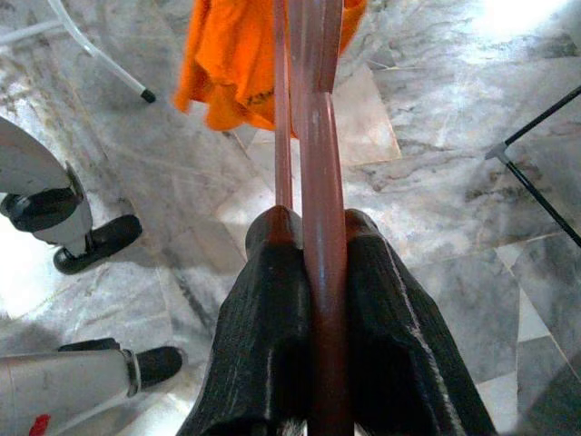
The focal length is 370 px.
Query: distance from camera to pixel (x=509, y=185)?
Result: 1069mm
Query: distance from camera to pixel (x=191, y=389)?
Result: 763mm
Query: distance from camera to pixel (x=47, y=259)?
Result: 809mm
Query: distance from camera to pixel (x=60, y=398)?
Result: 316mm
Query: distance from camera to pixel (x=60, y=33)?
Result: 996mm
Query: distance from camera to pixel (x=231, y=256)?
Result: 868mm
